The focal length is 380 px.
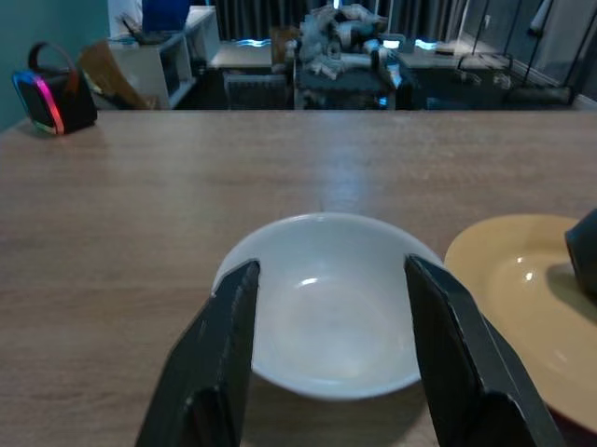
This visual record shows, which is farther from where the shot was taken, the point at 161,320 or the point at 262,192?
the point at 262,192

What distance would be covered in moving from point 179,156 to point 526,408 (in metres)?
0.45

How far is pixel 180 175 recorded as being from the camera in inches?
16.53

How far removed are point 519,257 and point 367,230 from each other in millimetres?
122

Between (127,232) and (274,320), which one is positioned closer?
(274,320)

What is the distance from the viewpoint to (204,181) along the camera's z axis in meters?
0.41

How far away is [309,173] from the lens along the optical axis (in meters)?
0.43

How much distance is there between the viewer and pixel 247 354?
8.8cm

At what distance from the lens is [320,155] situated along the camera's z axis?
461mm

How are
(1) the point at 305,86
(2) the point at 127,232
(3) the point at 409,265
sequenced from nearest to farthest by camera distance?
(3) the point at 409,265 < (2) the point at 127,232 < (1) the point at 305,86

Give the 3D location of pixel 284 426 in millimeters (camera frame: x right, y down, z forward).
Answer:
(-9, 105, 199)

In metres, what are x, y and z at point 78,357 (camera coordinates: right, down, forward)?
(-0.137, 0.081, 0.233)

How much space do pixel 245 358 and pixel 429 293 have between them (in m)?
0.04

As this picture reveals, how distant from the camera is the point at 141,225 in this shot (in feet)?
1.13

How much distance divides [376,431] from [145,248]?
8.89 inches

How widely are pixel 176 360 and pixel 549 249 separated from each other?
1.043 ft

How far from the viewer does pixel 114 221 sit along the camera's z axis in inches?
13.78

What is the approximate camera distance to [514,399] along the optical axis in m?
0.06

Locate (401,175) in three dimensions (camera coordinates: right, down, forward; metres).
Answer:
(0.110, -0.055, 0.426)

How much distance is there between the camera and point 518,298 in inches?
10.33

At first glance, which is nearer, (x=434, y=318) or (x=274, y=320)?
(x=434, y=318)

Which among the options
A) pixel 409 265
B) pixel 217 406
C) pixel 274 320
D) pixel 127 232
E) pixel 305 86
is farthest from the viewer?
pixel 305 86

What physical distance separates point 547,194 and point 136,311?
0.41m
